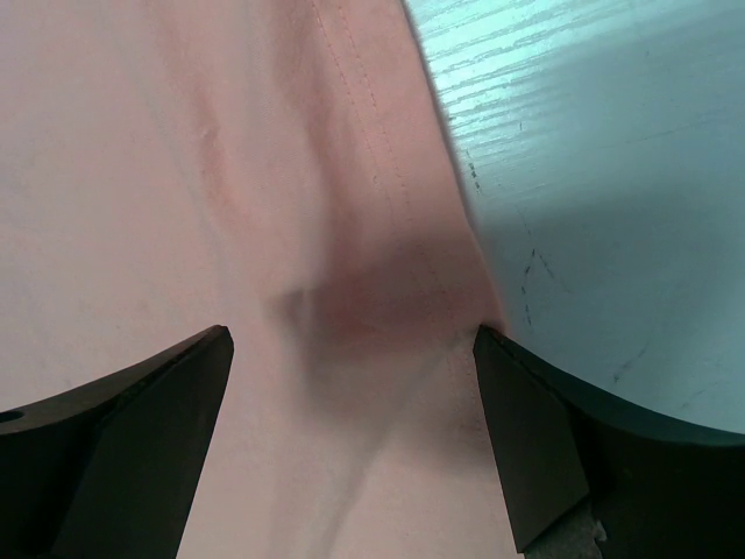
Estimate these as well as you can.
The along-axis distance from the fingertips to the cloth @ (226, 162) works out to 5.5 cm.
To be in line with the cloth, the fingertips should slide 4.7 cm to the left.
